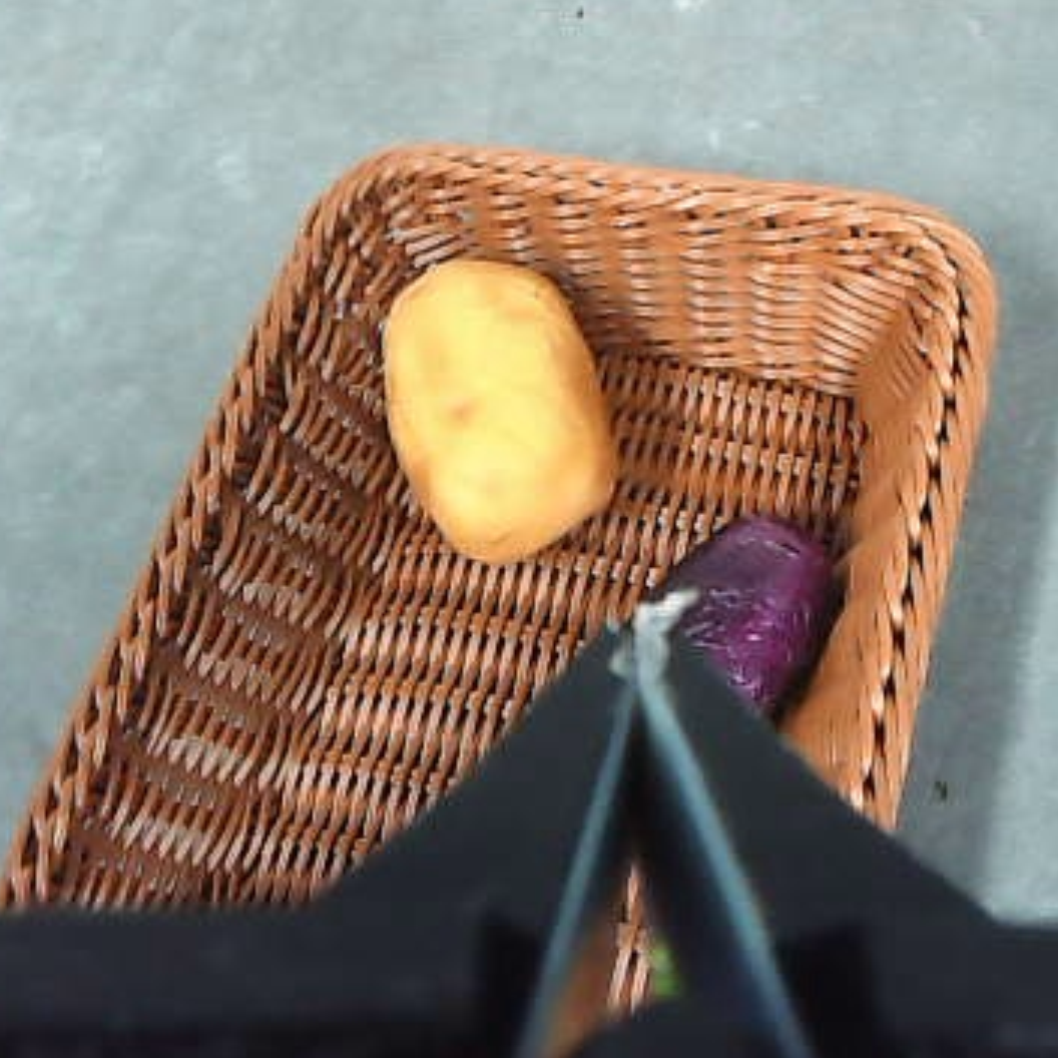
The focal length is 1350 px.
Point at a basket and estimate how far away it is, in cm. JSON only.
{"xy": [244, 638], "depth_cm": 35.6}
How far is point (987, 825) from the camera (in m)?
0.34
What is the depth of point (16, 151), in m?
0.50
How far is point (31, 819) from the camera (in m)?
0.32
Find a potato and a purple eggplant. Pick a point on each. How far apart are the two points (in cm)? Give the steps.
Potato: pixel (497, 407), depth: about 33.9 cm
Purple eggplant: pixel (752, 605), depth: about 32.4 cm
Difference in the image plane: about 7.9 cm
Depth difference = 33.9 - 32.4 = 1.5 cm
Total distance = sqrt(difference in the image plane^2 + depth difference^2) = sqrt(7.9^2 + 1.5^2) = 8.0 cm
